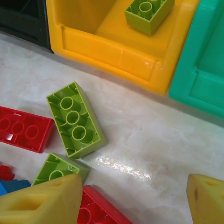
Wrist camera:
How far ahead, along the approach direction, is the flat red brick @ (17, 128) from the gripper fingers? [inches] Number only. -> 3.1
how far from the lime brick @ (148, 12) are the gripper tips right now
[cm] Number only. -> 16.4
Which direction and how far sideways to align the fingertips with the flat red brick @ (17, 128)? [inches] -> left: 4.3
